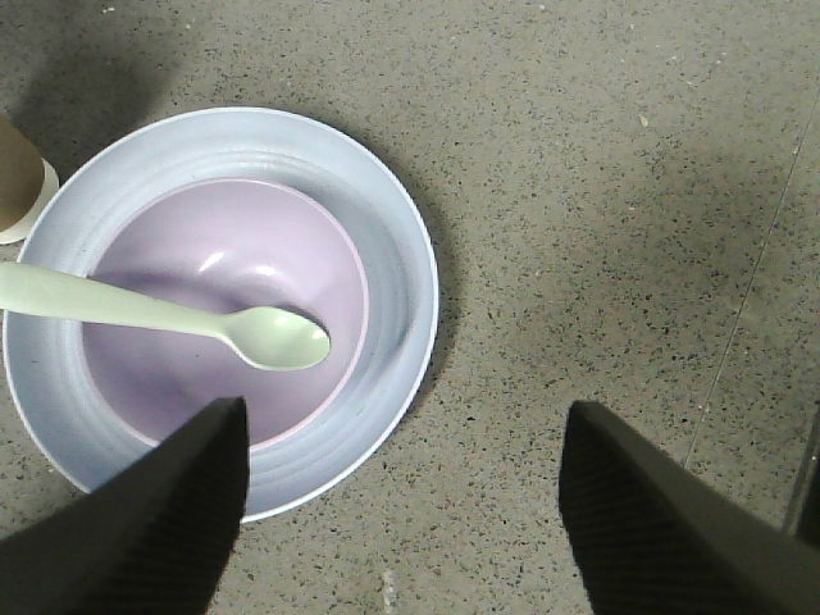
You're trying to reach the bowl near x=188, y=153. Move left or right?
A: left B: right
A
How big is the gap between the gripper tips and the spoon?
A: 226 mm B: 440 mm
A
